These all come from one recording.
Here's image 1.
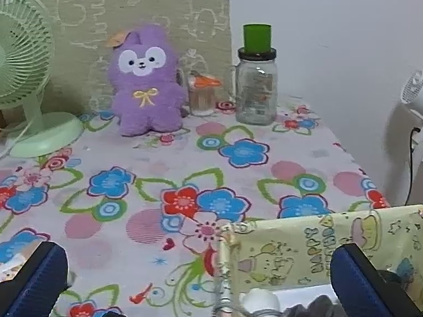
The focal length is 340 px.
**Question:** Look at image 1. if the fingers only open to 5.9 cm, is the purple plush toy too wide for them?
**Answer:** yes

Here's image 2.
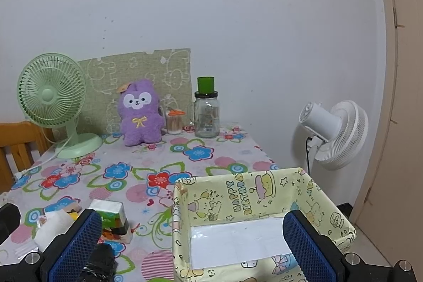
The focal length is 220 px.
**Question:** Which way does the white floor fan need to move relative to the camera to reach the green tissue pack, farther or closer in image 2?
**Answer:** closer

